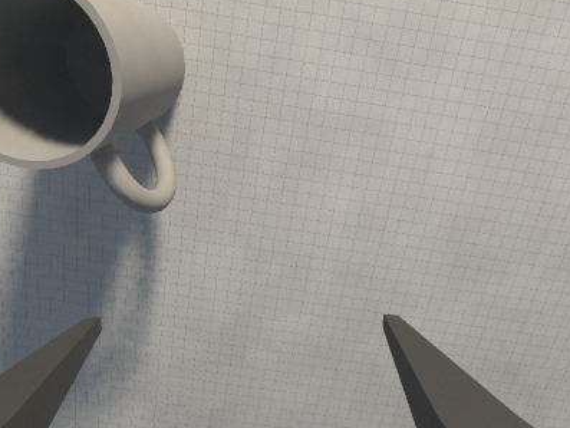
> Please give distance of the mug at (52, 72) from point (477, 92). [centimeters] Roughly is fine. Don't use digits.
Twenty-two centimetres
> Can you tell me which is farther away, the mug at (52, 72) or point (454, 244)?
Point (454, 244)
> Let me check the distance from point (382, 71) to point (425, 99). [centimeters] Roughly is fine. Don't use digits.
Three centimetres
> distance from point (227, 68) to point (569, 65) in centimeters? Roughly is fine. Don't use digits.
Eighteen centimetres
